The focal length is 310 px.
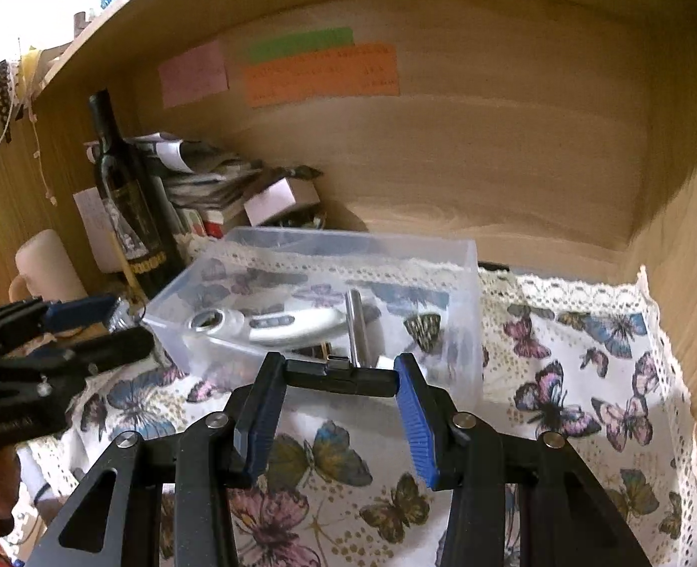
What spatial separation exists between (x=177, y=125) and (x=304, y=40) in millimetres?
264

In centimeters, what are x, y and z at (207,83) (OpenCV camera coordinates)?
(-20.5, -29.8, 35.3)

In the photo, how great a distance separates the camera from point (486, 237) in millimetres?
366

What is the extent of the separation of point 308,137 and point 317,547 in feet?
1.386

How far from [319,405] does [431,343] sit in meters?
0.105

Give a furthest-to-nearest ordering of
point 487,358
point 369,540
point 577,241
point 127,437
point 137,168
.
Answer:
1. point 577,241
2. point 137,168
3. point 487,358
4. point 369,540
5. point 127,437

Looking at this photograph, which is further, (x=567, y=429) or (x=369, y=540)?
(x=567, y=429)

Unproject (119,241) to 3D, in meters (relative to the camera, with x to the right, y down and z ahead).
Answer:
(-0.289, -0.055, 0.311)

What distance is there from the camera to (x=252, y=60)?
0.318m

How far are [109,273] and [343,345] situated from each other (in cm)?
44.0

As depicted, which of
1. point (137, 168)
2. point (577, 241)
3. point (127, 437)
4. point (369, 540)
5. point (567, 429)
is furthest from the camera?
point (577, 241)

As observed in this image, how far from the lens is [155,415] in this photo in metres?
0.217

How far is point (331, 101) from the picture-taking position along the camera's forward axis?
33.1cm

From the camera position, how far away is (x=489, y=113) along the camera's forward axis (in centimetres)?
28.0

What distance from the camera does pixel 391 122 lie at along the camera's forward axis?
32.6 centimetres

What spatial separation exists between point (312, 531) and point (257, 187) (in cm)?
35.2

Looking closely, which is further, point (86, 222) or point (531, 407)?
point (86, 222)

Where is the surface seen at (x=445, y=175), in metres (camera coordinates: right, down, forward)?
(0.116, -0.129, 0.343)

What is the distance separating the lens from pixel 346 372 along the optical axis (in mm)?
114

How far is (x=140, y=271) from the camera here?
33.4cm

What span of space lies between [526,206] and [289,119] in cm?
32.0

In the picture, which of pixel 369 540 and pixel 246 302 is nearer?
pixel 369 540

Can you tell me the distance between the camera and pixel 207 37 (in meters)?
0.301
